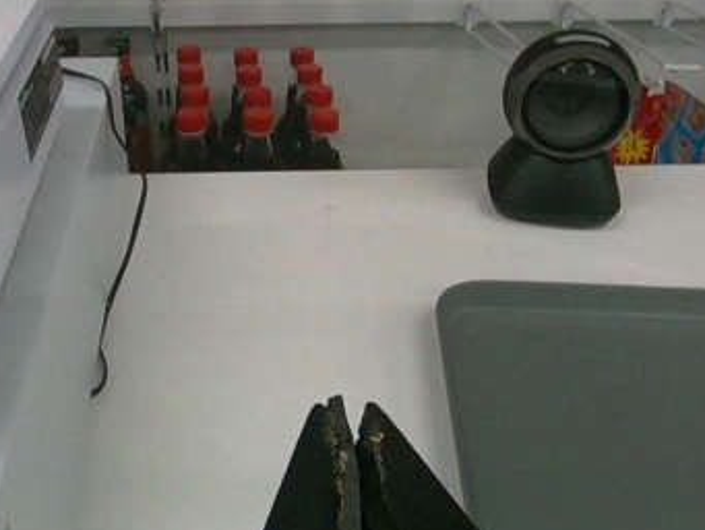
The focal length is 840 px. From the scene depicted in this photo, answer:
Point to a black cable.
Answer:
(131, 245)

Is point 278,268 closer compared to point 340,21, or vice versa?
point 278,268

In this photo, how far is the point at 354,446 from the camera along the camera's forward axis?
93 mm

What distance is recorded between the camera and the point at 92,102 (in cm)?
51.3

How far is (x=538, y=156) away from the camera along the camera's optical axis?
619 mm

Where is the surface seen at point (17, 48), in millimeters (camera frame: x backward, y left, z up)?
(-361, 151, 98)

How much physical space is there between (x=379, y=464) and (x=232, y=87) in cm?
97.6

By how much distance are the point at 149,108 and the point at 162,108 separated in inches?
0.80

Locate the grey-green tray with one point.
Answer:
[701,477]

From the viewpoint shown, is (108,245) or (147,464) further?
(108,245)

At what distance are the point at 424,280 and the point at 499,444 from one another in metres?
0.153

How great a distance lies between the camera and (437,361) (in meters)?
0.494

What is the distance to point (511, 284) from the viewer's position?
0.534 meters

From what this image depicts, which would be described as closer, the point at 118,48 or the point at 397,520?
the point at 397,520

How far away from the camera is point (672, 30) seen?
113.0cm

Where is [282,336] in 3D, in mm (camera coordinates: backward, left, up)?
(-503, 43, -43)

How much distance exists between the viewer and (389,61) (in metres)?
1.100

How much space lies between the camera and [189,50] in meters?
1.003

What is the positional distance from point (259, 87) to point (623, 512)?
0.618 meters
